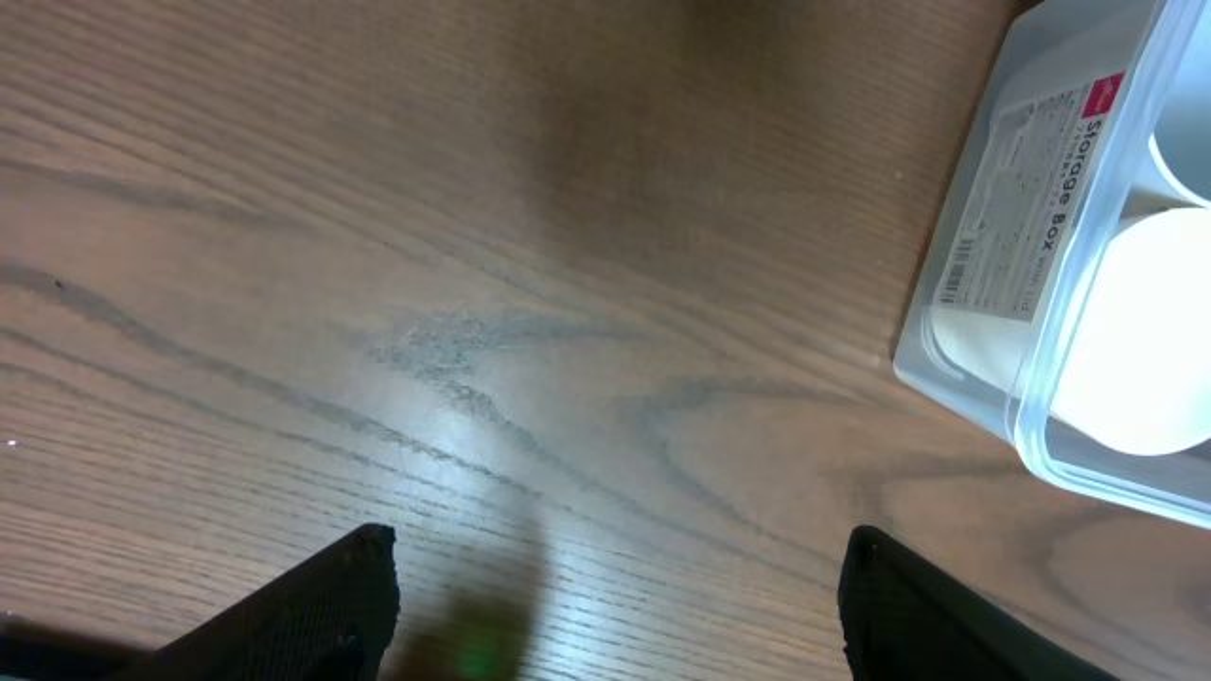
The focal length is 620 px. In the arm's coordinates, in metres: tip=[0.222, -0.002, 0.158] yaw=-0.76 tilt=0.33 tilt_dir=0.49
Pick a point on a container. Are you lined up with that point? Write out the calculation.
Container: pixel (984, 265)
Going straight down, the gripper lands at: (572, 366)
Gap right in the picture ~ 0.143 m
Gap up in the picture ~ 0.044 m
Picture right, in the arm's axes = (cos(yaw), sin(yaw)) = (cos(-0.76), sin(-0.76)) = (0.725, -0.689)
Picture up, in the arm's axes = (-sin(yaw), cos(yaw)) = (0.689, 0.725)
Move = gap right * picture right + gap up * picture up = 0.143 * (0.725, -0.689) + 0.044 * (0.689, 0.725) = (0.134, -0.067) m
Target = tip + move = (0.222, -0.002) + (0.134, -0.067) = (0.356, -0.069) m
Length of the move = sqrt(0.134**2 + (-0.067)**2) = 0.150 m
Lined up (within 0.02 m)? 0.150 >= 0.02, so no
